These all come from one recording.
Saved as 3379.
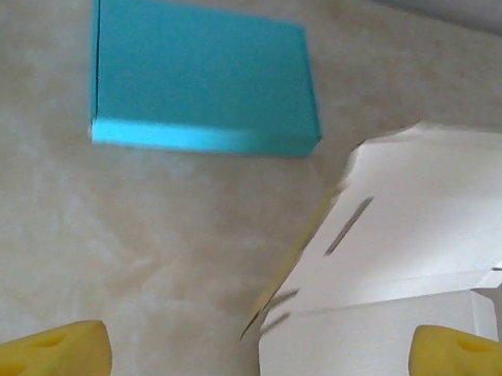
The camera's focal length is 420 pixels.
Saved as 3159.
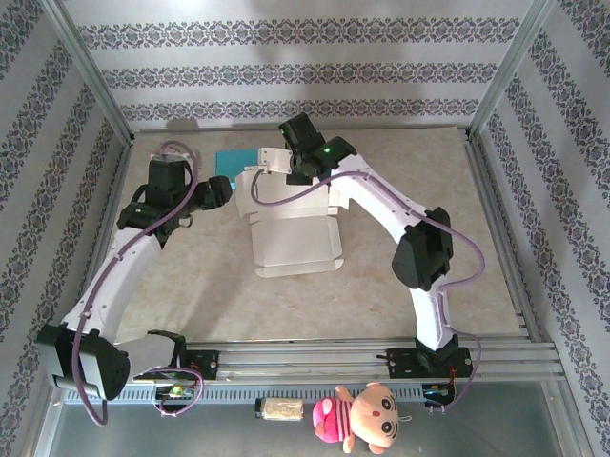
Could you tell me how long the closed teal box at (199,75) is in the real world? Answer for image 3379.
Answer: It's about 7.8 inches long.
